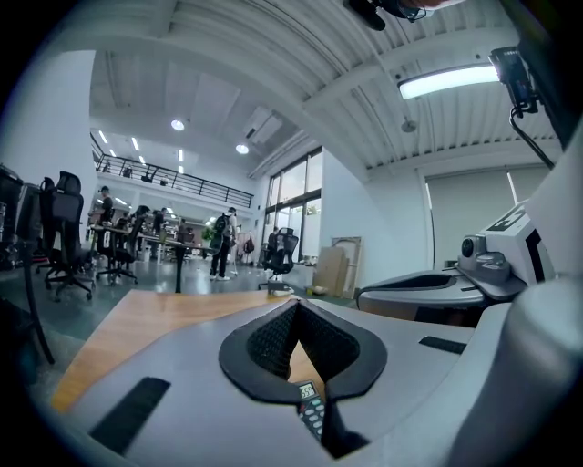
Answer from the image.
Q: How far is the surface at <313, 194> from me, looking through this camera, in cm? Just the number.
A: 411.9
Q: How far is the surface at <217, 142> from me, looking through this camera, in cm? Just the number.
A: 487.2
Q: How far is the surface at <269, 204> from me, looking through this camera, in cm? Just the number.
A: 609.3
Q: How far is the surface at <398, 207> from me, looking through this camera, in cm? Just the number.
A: 219.0
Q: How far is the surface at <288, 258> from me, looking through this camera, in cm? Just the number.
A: 249.1
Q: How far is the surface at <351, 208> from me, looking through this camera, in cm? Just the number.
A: 291.2
